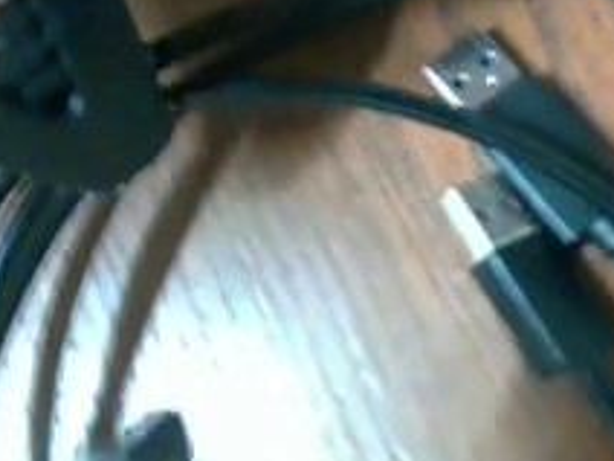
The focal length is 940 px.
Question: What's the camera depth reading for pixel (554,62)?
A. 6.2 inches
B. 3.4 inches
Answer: A

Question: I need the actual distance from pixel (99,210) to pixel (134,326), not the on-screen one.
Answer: 0.9 inches

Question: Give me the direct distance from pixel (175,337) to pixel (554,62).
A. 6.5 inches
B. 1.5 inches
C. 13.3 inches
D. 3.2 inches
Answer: D

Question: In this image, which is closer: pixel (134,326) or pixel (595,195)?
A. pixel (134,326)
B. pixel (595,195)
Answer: B

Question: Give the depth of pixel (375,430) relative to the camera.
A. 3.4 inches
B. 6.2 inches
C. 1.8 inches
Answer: B

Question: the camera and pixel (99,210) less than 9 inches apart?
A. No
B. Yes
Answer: B

